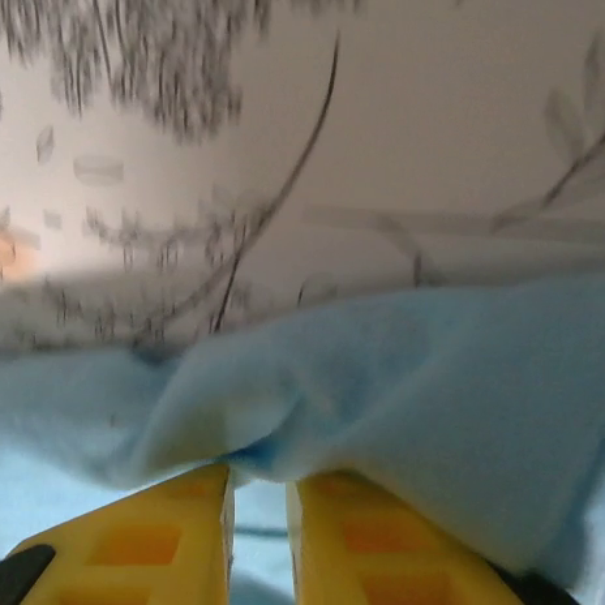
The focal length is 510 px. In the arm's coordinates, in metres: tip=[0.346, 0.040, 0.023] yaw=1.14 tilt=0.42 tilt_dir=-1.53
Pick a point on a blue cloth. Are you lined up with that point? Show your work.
Blue cloth: at (503, 408)
Where the gripper would land: (260, 485)
Gap right in the image: about 0.035 m
Gap up in the image: about 0.025 m
Image right, in the arm's axes = (cos(yaw), sin(yaw)) = (cos(1.14), sin(1.14)) = (0.418, 0.909)
Image up, in the arm's axes = (-sin(yaw), cos(yaw)) = (-0.909, 0.418)
Move = gap right * image right + gap up * image up = 0.035 * (0.418, 0.909) + 0.025 * (-0.909, 0.418) = (-0.008, 0.042) m
New position = tip + move = (0.346, 0.040) + (-0.008, 0.042) = (0.338, 0.082) m
Length of the move = sqrt((-0.008)^2 + 0.042^2) = 0.043 m
Lined up (within 0.02 m)? 0.043 >= 0.02, so no
